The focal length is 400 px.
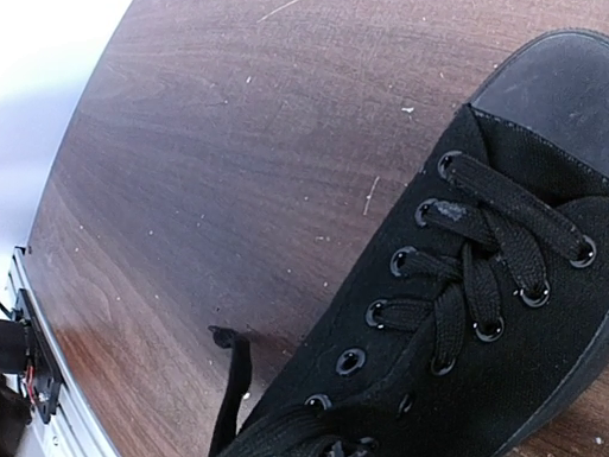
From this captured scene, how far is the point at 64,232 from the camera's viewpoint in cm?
39.4

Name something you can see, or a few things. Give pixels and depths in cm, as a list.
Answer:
- shoe (512, 308): 9.6 cm

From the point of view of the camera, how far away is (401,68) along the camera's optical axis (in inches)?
7.25

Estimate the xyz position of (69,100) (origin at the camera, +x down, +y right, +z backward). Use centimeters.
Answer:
(-18.3, -33.6, -48.9)

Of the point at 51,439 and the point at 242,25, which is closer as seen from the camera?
the point at 242,25

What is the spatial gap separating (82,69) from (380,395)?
0.578 meters

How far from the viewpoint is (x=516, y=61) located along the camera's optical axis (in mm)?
107

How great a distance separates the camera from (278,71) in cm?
23.7

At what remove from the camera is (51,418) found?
337 mm

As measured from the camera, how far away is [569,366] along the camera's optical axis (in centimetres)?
8.9

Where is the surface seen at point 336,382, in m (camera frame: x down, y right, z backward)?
(0.043, 0.008, -0.106)

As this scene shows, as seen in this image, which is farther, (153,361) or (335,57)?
(153,361)

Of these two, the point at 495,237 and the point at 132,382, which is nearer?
the point at 495,237

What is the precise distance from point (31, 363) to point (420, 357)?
0.443m

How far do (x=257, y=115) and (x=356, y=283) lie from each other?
151 mm

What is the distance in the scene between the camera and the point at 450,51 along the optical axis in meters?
0.170

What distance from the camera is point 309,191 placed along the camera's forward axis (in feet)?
0.653

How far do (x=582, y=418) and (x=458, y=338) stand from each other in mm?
66
